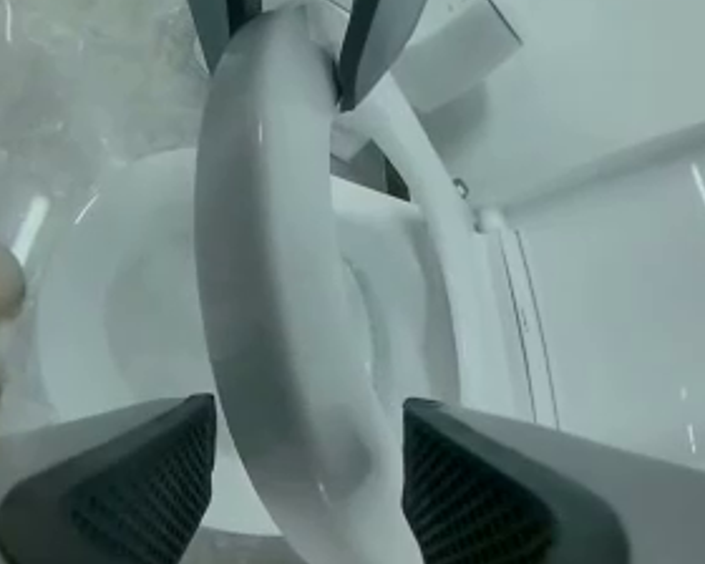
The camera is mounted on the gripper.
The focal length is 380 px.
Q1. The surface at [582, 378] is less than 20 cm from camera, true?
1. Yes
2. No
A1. 2. No

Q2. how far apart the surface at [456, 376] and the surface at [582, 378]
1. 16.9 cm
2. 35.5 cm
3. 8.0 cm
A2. 1. 16.9 cm

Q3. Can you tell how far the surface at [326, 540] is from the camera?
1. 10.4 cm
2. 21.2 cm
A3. 1. 10.4 cm

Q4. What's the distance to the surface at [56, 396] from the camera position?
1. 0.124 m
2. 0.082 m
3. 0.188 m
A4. 3. 0.188 m

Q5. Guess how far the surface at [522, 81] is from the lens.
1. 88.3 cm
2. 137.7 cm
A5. 1. 88.3 cm

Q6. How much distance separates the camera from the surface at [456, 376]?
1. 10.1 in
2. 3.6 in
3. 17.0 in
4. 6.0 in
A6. 3. 17.0 in

